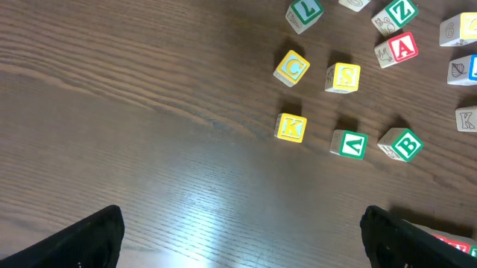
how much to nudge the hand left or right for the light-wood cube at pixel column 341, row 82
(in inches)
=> 4.7 in right
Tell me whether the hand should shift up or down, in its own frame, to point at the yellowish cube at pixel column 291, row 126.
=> down
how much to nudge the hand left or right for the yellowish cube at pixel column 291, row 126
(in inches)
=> 2.4 in right
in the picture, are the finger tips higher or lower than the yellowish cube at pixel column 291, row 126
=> lower
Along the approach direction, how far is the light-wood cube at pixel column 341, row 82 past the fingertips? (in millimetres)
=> 211 mm
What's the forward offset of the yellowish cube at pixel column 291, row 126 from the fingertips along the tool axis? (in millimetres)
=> 190 mm
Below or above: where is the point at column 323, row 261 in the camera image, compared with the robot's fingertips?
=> below
